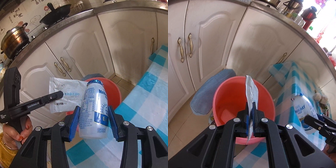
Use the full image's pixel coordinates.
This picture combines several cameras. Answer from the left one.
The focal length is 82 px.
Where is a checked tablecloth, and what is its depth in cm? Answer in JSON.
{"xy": [160, 105], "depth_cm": 12.5}
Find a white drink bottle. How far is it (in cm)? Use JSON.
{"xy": [94, 111], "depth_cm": 9.7}
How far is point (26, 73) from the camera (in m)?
0.366
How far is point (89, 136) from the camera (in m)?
0.084
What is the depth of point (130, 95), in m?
0.166
